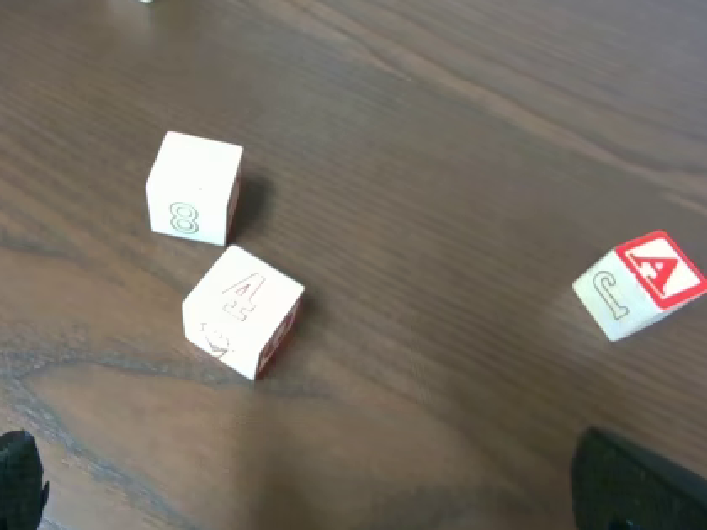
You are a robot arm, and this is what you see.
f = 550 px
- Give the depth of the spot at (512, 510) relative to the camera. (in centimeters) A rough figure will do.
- The spot at (512, 510) is at a depth of 19 centimeters.
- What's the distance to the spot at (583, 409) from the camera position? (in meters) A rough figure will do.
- In this image, the depth of the spot at (583, 409) is roughly 0.22 meters.
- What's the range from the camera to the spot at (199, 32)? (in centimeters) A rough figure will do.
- Relative to the camera, the spot at (199, 32) sits at a depth of 28 centimeters.
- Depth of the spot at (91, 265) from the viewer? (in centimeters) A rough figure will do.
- Seen from the camera, the spot at (91, 265) lies at a depth of 20 centimeters.
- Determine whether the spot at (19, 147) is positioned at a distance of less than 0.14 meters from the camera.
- No.
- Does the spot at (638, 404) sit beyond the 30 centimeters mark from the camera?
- No.
